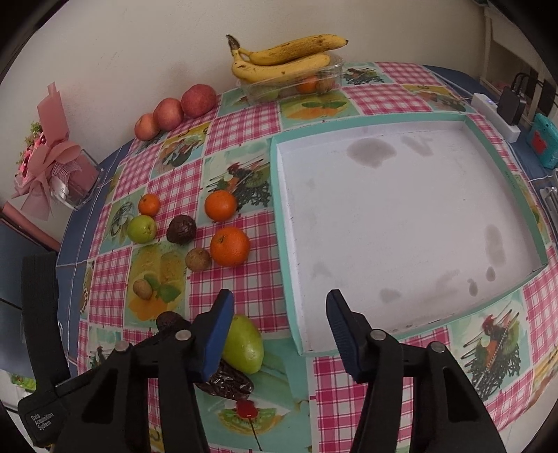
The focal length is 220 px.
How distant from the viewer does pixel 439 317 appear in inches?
5.35

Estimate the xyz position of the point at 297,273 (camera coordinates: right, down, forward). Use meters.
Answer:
(0.017, 0.030, 0.187)

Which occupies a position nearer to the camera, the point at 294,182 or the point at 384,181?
the point at 384,181

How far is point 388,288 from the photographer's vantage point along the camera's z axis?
0.161m

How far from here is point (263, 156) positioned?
26.6 centimetres

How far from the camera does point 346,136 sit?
233 mm

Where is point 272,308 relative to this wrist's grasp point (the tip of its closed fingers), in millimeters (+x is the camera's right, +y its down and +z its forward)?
(-6, 25, 54)

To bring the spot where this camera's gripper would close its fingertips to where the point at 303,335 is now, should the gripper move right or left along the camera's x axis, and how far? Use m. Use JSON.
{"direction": "right", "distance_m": 0.020}

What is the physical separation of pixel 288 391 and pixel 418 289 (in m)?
0.140

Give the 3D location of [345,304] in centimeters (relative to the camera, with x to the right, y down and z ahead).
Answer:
(3.2, 3.1, 9.5)

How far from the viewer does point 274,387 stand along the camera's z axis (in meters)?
0.151

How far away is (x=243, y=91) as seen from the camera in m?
0.293

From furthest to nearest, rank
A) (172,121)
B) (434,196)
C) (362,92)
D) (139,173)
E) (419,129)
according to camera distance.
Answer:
1. (172,121)
2. (139,173)
3. (362,92)
4. (419,129)
5. (434,196)

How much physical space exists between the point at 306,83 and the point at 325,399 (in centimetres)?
42.6

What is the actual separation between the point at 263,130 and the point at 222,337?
28.3cm

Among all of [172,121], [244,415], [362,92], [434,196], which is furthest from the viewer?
[172,121]

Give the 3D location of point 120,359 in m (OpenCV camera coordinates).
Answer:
(-0.059, 0.044, 0.054)

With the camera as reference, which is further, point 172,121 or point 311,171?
point 172,121

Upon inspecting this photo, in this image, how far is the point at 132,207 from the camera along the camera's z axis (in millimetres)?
313

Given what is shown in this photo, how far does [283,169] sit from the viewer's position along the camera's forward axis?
24.3cm

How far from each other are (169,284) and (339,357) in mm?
196

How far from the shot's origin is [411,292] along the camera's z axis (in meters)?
0.153

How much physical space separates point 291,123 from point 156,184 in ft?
0.788

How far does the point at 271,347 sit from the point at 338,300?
10.1 centimetres

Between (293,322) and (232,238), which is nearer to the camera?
(293,322)

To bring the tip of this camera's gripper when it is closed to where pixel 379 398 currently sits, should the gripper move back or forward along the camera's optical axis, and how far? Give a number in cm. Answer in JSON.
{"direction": "back", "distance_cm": 8.6}

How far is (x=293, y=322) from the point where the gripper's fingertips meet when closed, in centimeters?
3.2
